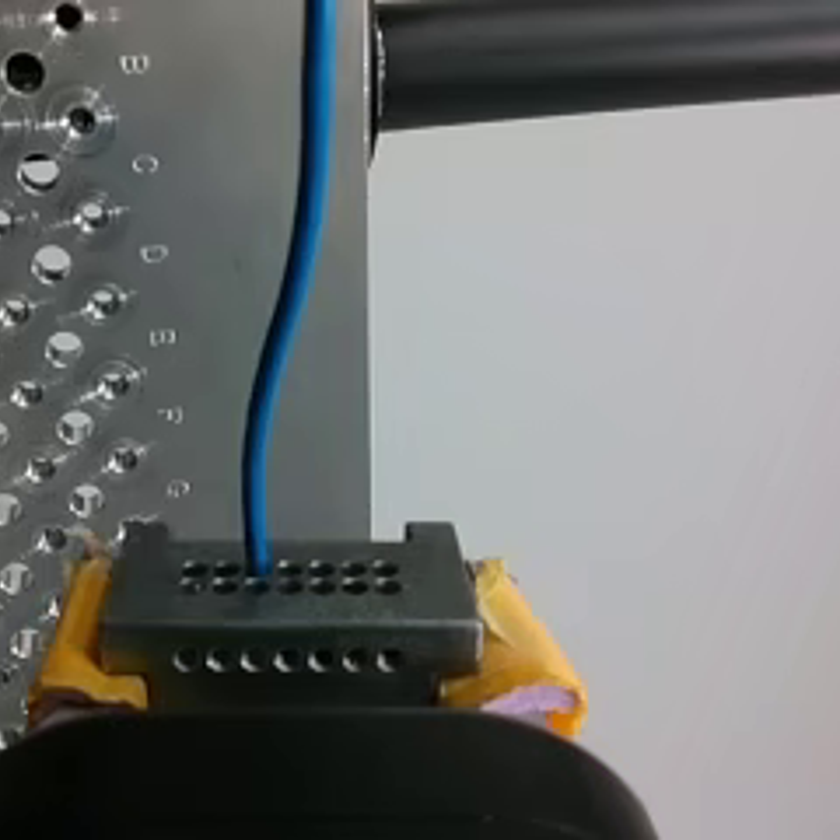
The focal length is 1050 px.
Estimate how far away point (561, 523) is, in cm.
101.1
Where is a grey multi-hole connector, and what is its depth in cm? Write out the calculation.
Position in the image: (344, 631)
Edges: (103, 617), (477, 617)
Apparent size = 477 − 103 = 374 px
Physical size ≈ 4.0 cm
Depth = focal length × physical size ÷ apparent size = 1050 × 4.0 ÷ 374 = 11.2 cm
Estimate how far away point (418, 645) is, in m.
0.112
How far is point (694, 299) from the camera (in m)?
0.930
